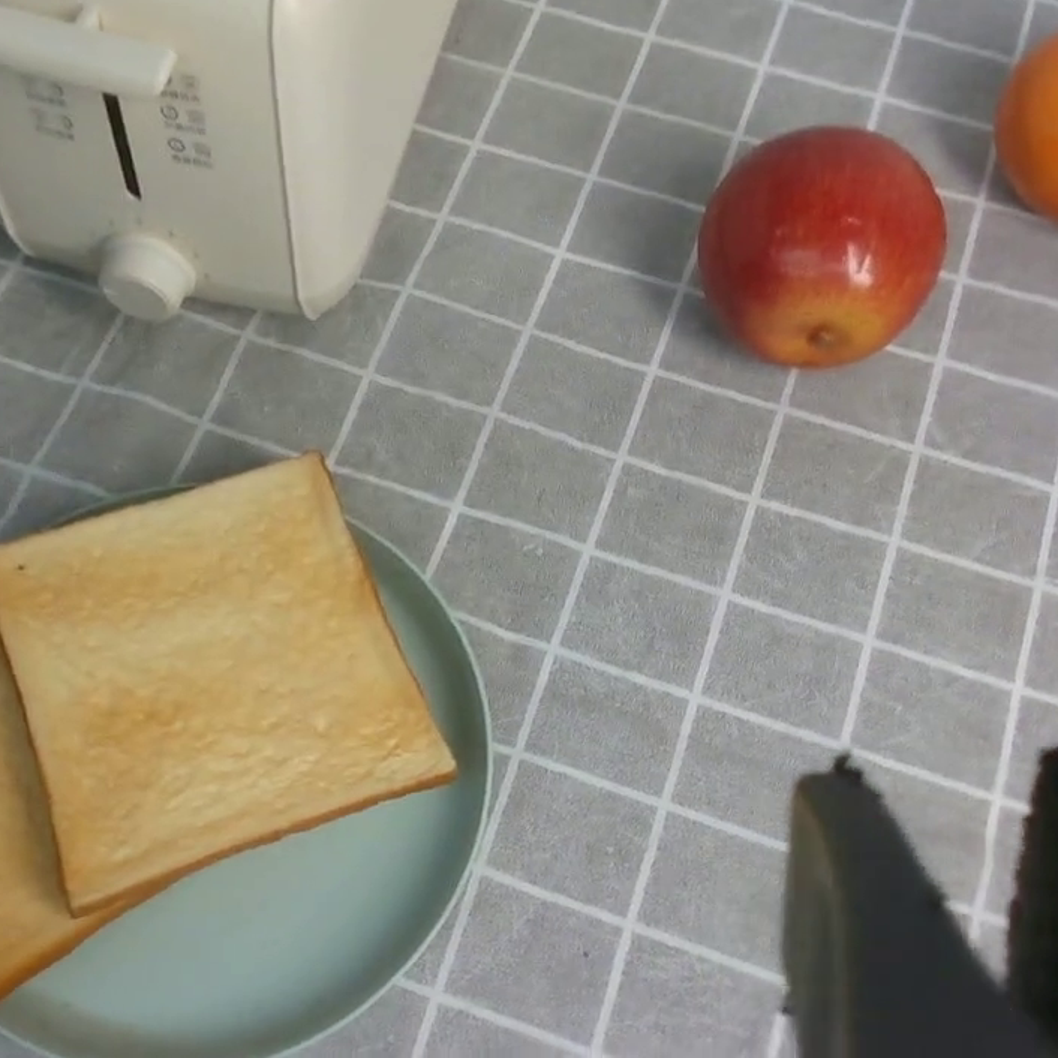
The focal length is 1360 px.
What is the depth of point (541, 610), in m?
0.46
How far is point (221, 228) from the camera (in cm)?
44.3
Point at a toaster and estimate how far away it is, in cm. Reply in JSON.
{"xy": [189, 108], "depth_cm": 39.8}
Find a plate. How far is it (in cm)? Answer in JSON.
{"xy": [263, 950], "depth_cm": 41.0}
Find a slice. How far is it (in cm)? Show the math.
Pixel: (230, 723)
Opposite edges: (30, 734), (381, 607)
Size in pixels = √((381 - 30)² + (734 - 607)²) = 373 px
Real size ≈ 11.1 cm
Distance from the camera = focal length × real size / size in pixels = 1360 × 11.1 / 373 = 40.5 cm
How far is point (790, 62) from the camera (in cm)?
56.8
